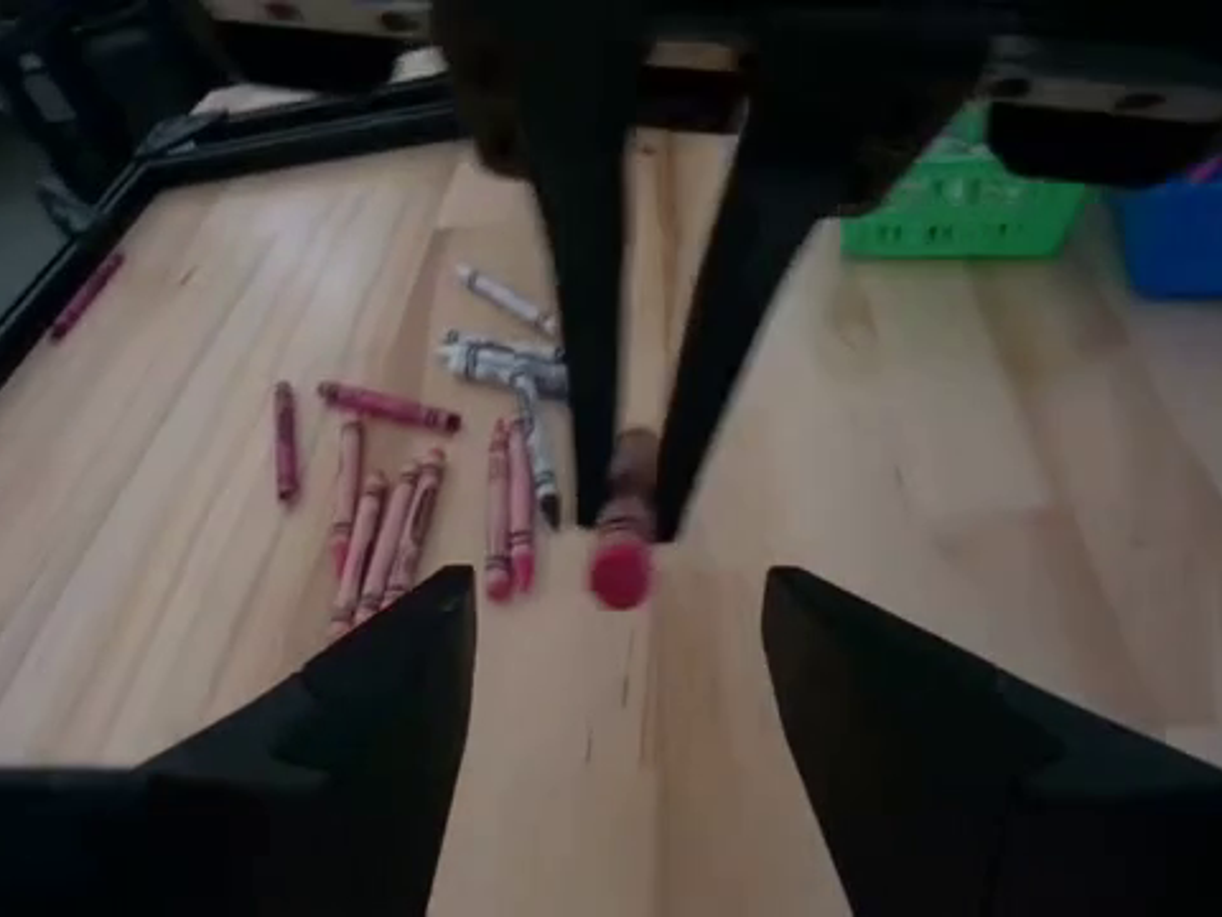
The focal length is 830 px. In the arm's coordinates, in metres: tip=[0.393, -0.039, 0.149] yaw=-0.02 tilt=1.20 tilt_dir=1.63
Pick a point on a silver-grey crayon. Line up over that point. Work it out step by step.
Silver-grey crayon: pixel (546, 487)
Going straight down, the gripper lands at: (636, 609)
Error right in the image ≈ -0.042 m
Error up in the image ≈ 0.165 m
Image right, in the arm's axes = (cos(yaw), sin(yaw)) = (cos(-0.02), sin(-0.02)) = (1.000, -0.020)
Image up, in the arm's axes = (-sin(yaw), cos(yaw)) = (0.020, 1.000)
Move = error right × image right + error up × image up = -0.042 × (1.000, -0.020) + 0.165 × (0.020, 1.000) = (-0.039, 0.166) m
New position = tip + move = (0.393, -0.039) + (-0.039, 0.166) = (0.354, 0.127) m
Length of the move = √((-0.039)² + 0.166²) = 0.171 m
Lined up already (within 0.02 m)? 0.171 ≥ 0.02, so no
